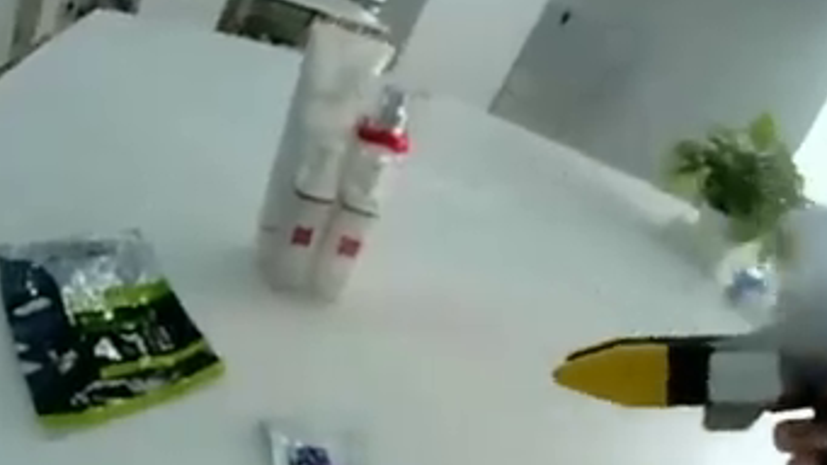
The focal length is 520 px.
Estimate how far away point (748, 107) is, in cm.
225.7
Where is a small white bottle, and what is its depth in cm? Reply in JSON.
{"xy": [381, 141], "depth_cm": 34.9}
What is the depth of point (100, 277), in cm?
28.1
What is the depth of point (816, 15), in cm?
191.1
